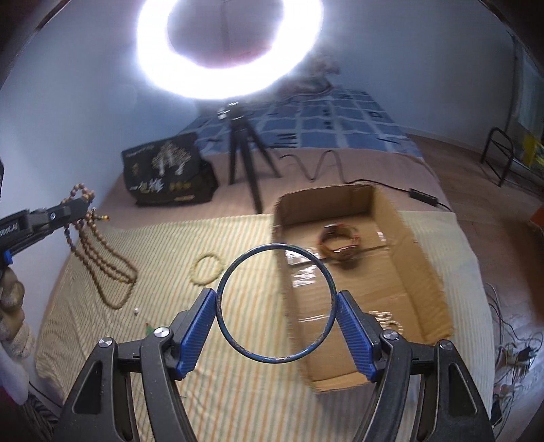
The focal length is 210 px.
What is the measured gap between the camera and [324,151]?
1.661 ft

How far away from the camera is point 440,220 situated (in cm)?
30.5

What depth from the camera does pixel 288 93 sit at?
0.891 metres

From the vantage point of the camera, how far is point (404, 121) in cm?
122.1

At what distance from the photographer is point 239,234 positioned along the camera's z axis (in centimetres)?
35.2

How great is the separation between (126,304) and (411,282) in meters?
0.447

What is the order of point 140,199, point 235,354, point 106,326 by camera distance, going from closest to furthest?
point 235,354
point 106,326
point 140,199

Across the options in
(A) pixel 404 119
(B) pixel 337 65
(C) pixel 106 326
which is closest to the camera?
(C) pixel 106 326

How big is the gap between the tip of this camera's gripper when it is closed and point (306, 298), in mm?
143

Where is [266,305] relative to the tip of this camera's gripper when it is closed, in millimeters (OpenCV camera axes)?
(-11, 54, 135)

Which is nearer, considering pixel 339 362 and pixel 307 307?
pixel 339 362

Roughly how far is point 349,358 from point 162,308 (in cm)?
26.9

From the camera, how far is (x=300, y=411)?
0.564 ft

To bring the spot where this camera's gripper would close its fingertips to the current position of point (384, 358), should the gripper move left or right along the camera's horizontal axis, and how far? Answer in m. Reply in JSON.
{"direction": "right", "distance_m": 0.043}

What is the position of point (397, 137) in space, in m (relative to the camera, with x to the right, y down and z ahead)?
(0.424, -0.337, 0.570)

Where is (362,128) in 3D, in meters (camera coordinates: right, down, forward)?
(0.317, -0.385, 0.631)

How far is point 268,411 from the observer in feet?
0.578

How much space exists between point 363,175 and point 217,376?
18.05 inches

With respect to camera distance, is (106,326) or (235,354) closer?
(235,354)

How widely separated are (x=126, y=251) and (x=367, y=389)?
0.480m

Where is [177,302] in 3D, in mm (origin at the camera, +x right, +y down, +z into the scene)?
(-144, 100, 280)

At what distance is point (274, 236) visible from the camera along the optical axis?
26.3 centimetres

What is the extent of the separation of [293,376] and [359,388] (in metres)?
0.079

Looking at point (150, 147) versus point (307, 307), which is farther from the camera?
point (150, 147)

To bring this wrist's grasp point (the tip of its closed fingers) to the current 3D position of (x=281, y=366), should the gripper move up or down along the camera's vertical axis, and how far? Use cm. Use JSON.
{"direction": "down", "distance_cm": 11.6}

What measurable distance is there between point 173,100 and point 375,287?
110.5 centimetres

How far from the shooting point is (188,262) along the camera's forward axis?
326mm
